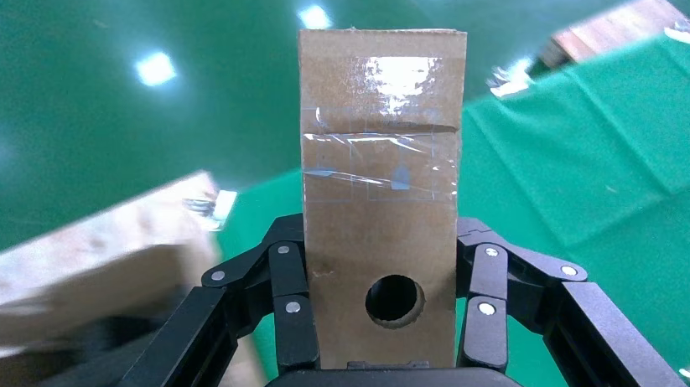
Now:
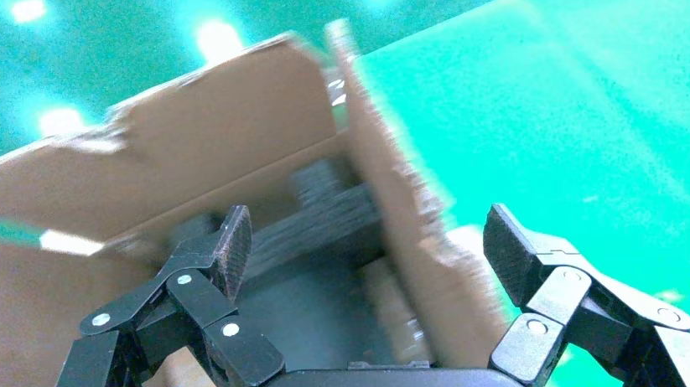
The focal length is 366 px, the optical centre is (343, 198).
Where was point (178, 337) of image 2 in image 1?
on the gripper
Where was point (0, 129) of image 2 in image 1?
out of view
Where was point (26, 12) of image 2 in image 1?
out of view
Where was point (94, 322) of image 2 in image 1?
on the gripper
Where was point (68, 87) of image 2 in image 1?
out of view
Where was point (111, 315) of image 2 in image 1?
on the gripper
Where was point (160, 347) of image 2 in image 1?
on the gripper
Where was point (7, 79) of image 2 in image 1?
out of view
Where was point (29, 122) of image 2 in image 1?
out of view
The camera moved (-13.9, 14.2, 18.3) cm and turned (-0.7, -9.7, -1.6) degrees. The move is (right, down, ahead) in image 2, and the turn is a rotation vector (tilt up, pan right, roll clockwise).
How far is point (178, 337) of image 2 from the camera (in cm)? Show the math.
In image 1: it moves with the camera, so can't triangulate
Depth by eye ≈ 10.3 cm
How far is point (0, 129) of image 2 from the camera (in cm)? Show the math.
In image 1: out of view, so can't triangulate
Depth by eye ≈ 43.0 cm
